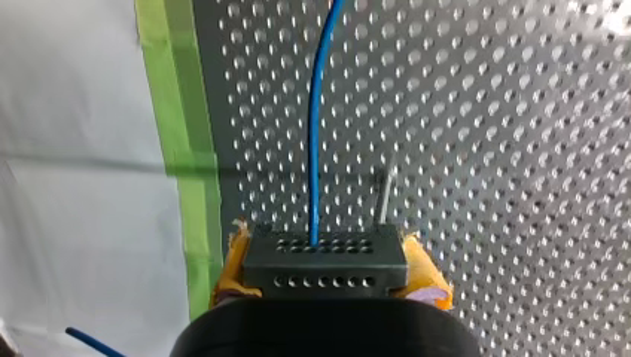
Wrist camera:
Q: Out of pixel 40,287 and the connector at 325,258, which one is the farther away?
[A] pixel 40,287 [B] the connector at 325,258
A: A
Q: Report the depth value at pixel 427,208.
[A] 38 cm [B] 71 cm
A: A
Q: what depth is pixel 438,192 at
[A] 56 cm [B] 127 cm [C] 37 cm [D] 84 cm
A: C
Q: From this vantage point, how far off is pixel 165,317?
[A] 49 cm [B] 16 cm [C] 28 cm
A: A
Q: Figure out whether pixel 450,238 or pixel 109,246 is nearer the camera.
[A] pixel 109,246 [B] pixel 450,238
A: B
